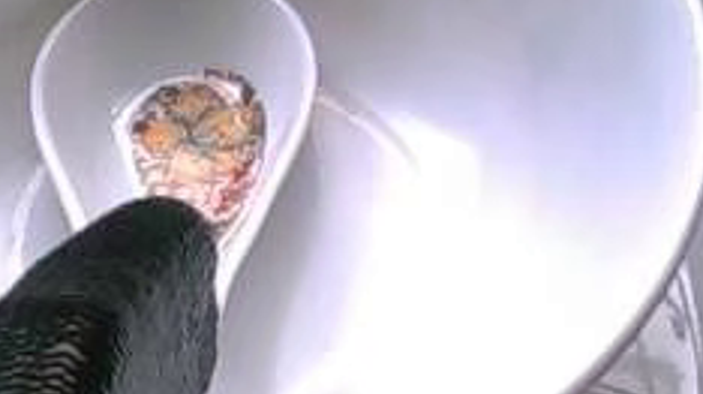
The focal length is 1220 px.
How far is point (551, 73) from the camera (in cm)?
16.0
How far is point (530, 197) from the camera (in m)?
0.16
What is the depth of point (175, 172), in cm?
16.8
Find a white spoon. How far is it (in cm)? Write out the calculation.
Location: (166, 112)
Edges: (43, 44), (291, 166)
Size in the image = sqrt((291 - 43)**2 + (166 - 44)**2) = 276 px
True size ~ 4.0 cm
Distance = focal length * true size / size in the image = 1220 * 4.0 / 276 = 17.7 cm
